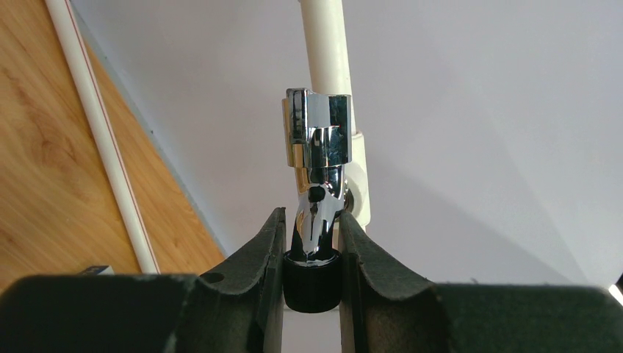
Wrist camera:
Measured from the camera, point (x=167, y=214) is 0.603 m away.
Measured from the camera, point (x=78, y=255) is 0.422 m away.
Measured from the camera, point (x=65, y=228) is 0.406 m away.
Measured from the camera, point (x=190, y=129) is 0.592 m away.
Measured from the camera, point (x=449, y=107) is 0.528 m away.
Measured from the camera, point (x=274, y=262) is 0.089 m away.
